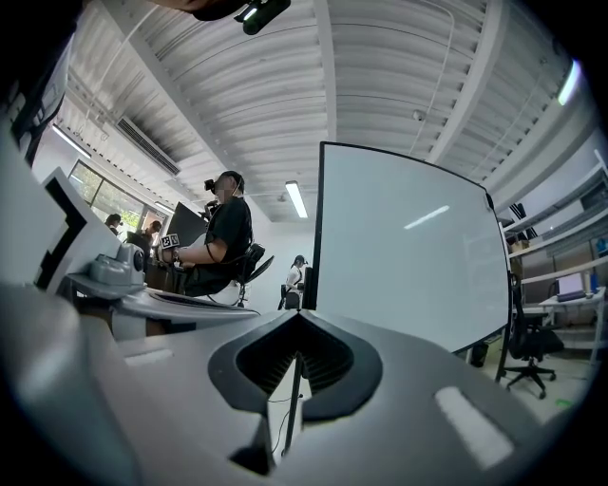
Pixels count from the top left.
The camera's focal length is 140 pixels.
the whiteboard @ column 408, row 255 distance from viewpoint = 42 centimeters
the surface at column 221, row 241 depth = 64 centimeters
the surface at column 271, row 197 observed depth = 306 centimeters
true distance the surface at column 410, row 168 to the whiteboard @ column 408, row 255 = 45 centimeters
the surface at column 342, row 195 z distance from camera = 49 centimeters
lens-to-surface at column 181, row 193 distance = 275 centimeters
